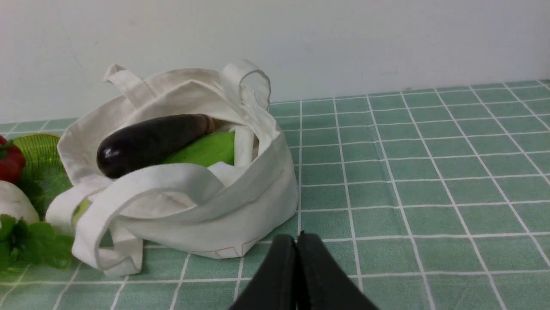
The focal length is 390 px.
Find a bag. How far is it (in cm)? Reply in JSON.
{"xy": [199, 209], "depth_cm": 28.6}
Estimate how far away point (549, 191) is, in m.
0.394
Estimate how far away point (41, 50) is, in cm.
57.9
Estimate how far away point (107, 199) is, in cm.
22.8
